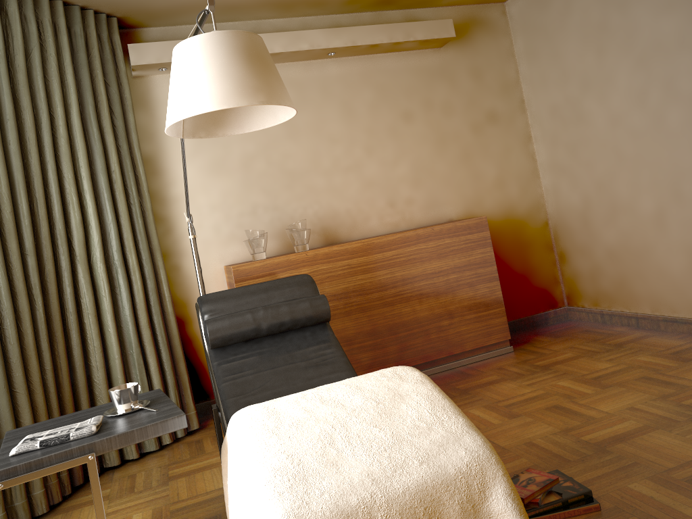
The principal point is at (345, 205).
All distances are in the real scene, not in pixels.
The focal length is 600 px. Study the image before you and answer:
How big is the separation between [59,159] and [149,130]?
2.49ft

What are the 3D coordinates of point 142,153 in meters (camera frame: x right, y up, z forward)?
(-1.26, 0.33, 3.72)

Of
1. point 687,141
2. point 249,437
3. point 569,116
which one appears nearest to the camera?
point 249,437

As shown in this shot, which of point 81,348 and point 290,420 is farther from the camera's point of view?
point 81,348

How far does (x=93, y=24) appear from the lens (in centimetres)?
337

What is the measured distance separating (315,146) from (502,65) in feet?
5.35

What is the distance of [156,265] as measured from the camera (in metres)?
3.45

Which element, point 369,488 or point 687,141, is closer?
point 369,488

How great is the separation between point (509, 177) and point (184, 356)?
2622 mm

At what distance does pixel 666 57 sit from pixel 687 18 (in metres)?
0.23

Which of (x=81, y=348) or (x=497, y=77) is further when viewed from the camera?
(x=497, y=77)

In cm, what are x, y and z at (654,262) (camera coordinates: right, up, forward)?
(189, -35, 366)

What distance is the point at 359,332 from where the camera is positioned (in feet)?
11.7

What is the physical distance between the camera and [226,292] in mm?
2856

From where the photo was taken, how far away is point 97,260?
312 centimetres

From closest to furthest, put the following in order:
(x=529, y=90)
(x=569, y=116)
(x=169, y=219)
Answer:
1. (x=169, y=219)
2. (x=569, y=116)
3. (x=529, y=90)

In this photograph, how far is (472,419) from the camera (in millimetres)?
2777

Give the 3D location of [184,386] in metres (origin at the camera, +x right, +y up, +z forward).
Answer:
(-0.92, -1.03, 3.41)

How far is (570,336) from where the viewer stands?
3992 millimetres

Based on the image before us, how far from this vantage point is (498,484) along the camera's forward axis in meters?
1.44

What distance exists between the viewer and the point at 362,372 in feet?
11.6

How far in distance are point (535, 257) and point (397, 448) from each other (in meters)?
3.25

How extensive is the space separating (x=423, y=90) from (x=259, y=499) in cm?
339
